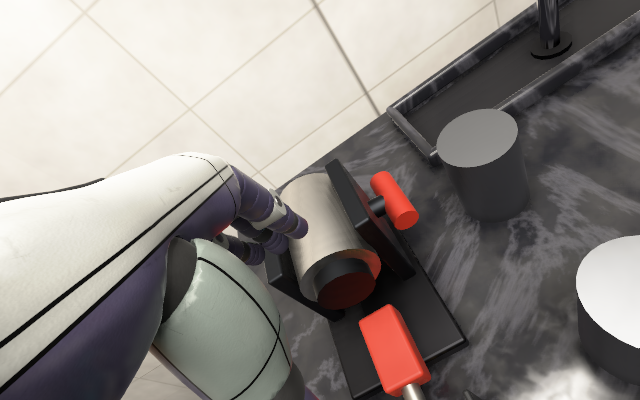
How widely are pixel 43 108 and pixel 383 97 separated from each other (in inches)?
26.96

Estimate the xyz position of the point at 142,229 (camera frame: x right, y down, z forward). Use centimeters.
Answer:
(-3.7, 0.6, 7.0)

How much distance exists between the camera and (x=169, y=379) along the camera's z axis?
1.390 meters

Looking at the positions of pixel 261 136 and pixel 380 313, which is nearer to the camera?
pixel 380 313

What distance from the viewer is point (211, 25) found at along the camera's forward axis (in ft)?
2.002

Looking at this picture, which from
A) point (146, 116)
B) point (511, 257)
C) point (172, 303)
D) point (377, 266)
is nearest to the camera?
point (172, 303)

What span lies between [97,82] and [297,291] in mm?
541

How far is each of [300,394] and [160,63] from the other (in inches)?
26.73

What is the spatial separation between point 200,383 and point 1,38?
733 millimetres

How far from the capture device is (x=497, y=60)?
2.074ft

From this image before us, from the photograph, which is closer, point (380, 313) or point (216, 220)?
point (216, 220)

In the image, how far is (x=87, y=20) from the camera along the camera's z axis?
1.831 feet

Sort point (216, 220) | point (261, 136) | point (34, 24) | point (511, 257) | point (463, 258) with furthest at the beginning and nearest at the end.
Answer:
point (261, 136) > point (34, 24) > point (463, 258) > point (511, 257) > point (216, 220)

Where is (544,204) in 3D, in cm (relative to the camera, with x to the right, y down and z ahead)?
(29.7, 0.6, 44.9)

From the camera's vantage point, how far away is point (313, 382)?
48.5cm

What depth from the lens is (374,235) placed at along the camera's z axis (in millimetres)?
380

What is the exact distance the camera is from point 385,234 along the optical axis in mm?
397

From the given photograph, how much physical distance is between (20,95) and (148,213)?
29.30 inches

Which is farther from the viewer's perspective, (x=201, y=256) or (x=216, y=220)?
(x=216, y=220)

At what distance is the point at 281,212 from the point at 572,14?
71.4 centimetres

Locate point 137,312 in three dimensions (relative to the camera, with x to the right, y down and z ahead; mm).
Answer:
(-33, 20, 62)

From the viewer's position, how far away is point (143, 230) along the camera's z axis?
0.231ft

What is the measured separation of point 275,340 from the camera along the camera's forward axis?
0.088 meters
